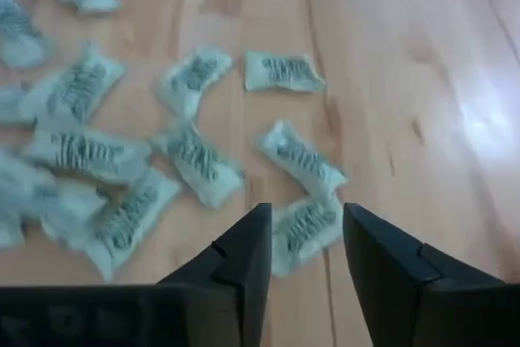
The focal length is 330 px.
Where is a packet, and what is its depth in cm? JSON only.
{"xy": [284, 71], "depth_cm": 22.4}
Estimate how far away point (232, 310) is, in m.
0.055
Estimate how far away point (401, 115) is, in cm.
24.1
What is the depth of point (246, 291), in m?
0.064
